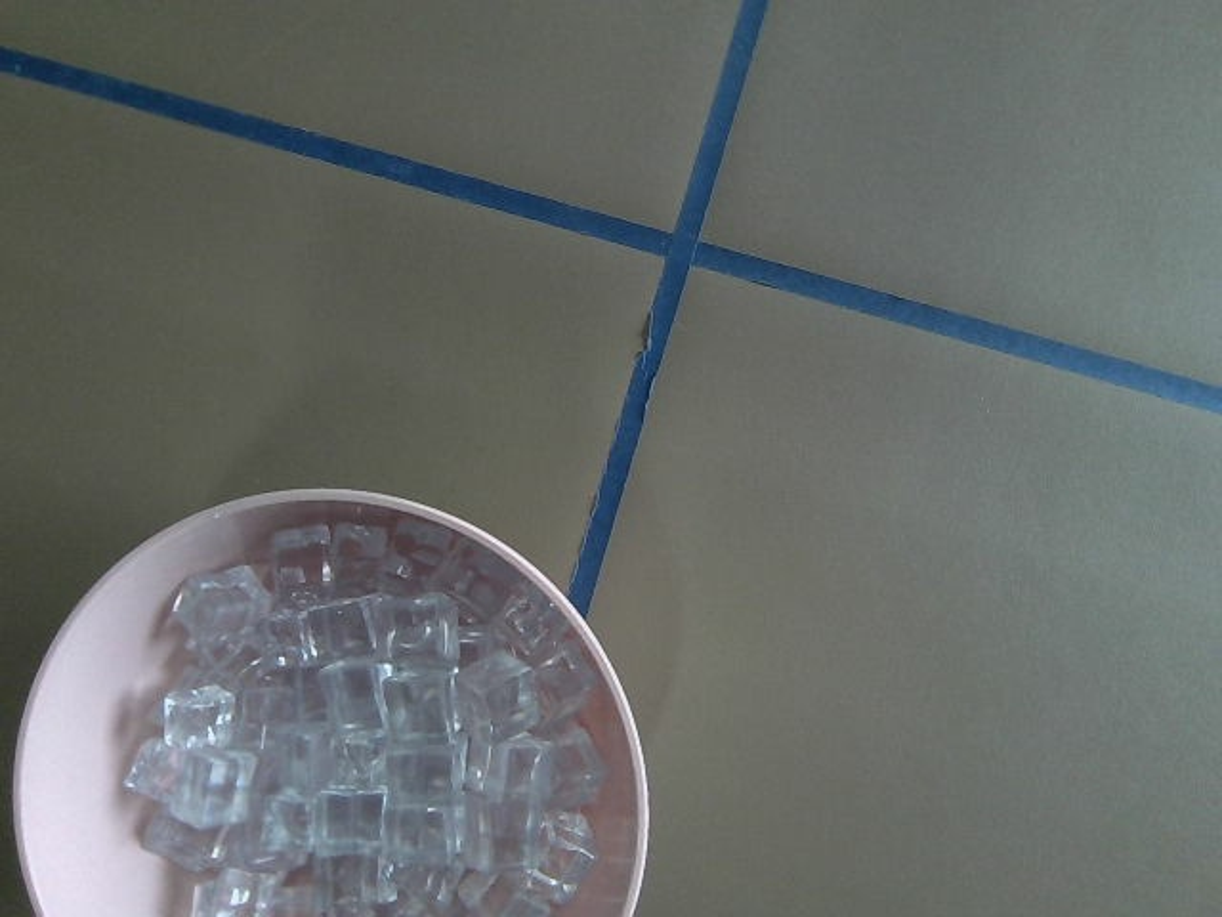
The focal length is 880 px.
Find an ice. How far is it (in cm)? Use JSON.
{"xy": [499, 702], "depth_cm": 31.2}
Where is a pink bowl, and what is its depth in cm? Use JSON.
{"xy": [111, 660], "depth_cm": 30.6}
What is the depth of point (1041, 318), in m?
0.36
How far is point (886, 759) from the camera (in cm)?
36.6
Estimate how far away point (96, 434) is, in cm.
37.5
